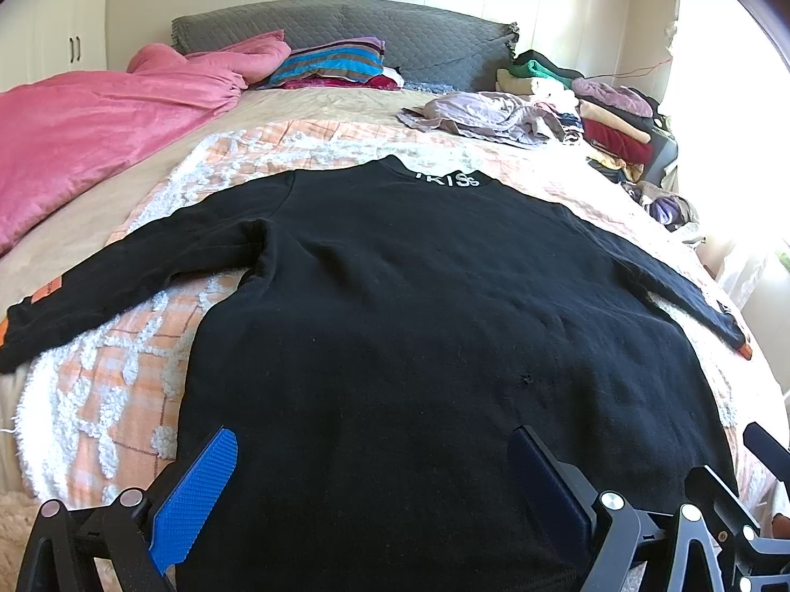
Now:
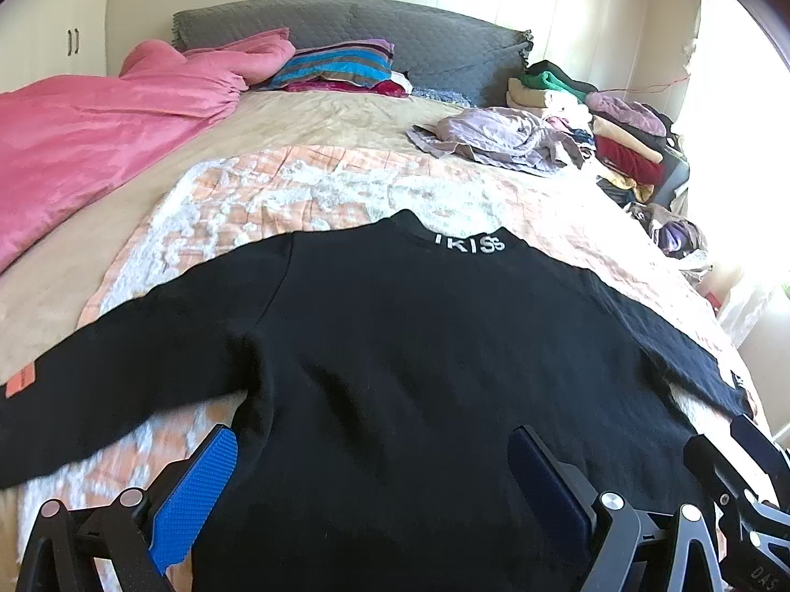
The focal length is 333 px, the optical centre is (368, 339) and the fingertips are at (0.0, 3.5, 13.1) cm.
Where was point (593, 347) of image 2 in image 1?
[564, 253]
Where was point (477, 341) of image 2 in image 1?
[451, 237]
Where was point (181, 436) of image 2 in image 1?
[194, 296]
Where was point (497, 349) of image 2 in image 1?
[470, 243]
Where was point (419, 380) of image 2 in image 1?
[399, 256]
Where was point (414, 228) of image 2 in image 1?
[398, 168]
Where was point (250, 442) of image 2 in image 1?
[255, 280]
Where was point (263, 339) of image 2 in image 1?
[271, 223]
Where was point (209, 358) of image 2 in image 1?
[224, 241]
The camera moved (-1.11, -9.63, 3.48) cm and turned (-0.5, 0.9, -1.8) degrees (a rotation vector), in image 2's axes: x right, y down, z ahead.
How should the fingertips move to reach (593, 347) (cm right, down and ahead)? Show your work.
Same point in image 1: (564, 253)
Lens distortion: too large to triangulate
Estimated depth ≈ 26.8 cm
Right of the camera ≈ 21.6 cm
Down from the camera ≈ 0.8 cm
Offset = (right, down, depth) - fingertips = (21.6, 0.8, 26.8) - (0.0, 3.5, 13.1) = (21.6, -2.7, 13.7) cm
If I closed now, would that point be between the fingertips? no
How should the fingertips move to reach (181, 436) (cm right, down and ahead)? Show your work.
Same point in image 1: (194, 296)
Lens distortion: too large to triangulate
Estimated depth ≈ 17.7 cm
Right of the camera ≈ -11.7 cm
Down from the camera ≈ 6.0 cm
Offset = (right, down, depth) - fingertips = (-11.7, 6.0, 17.7) - (0.0, 3.5, 13.1) = (-11.7, 2.5, 4.6) cm
If I closed now, would that point be between the fingertips? no
